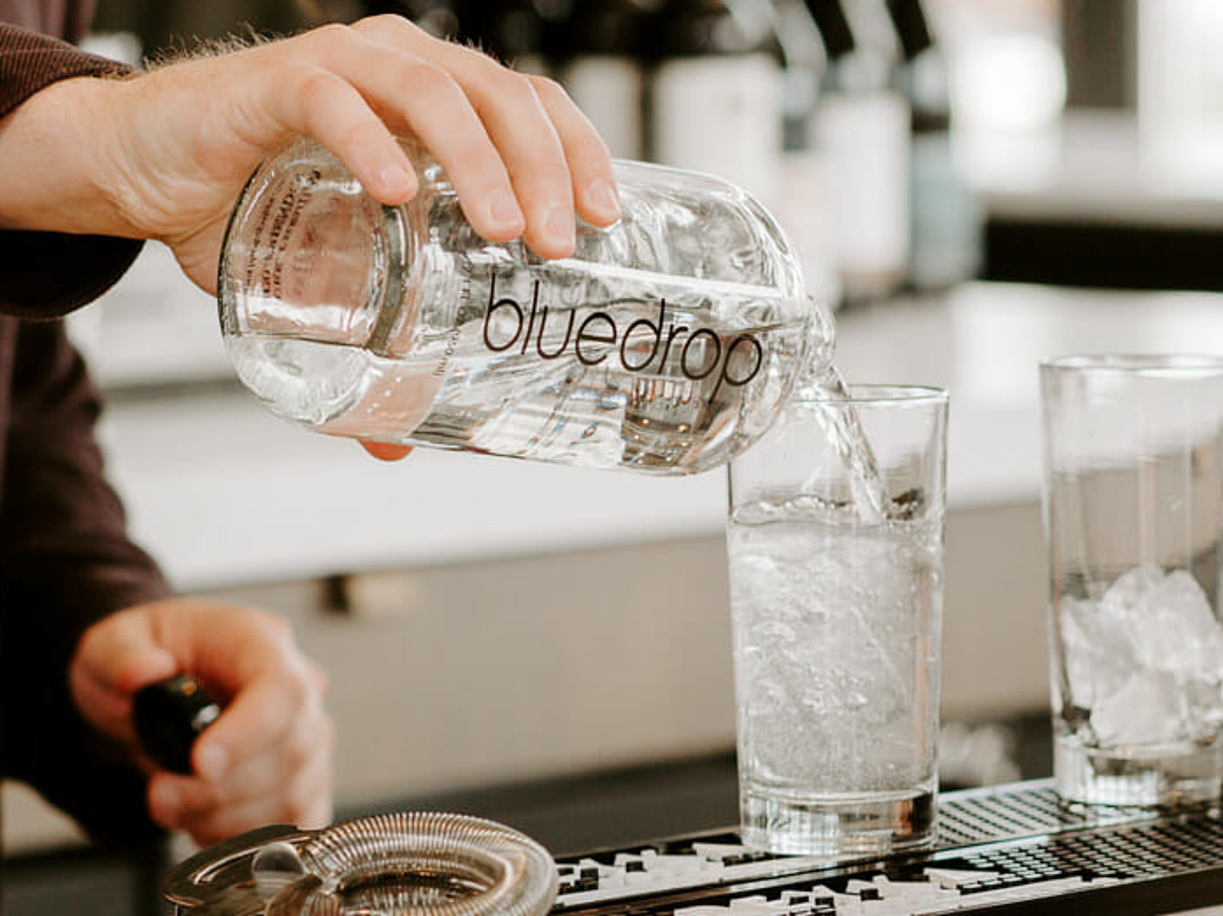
For the highball glass of water at (837, 618), the width is 0.2 feet.
As for the wine bottle at (855, 90) and the highball glass of water at (837, 618), the farther away is the wine bottle.
At its longest, the highball glass of water at (837, 618) measures roughly 0.5 feet.
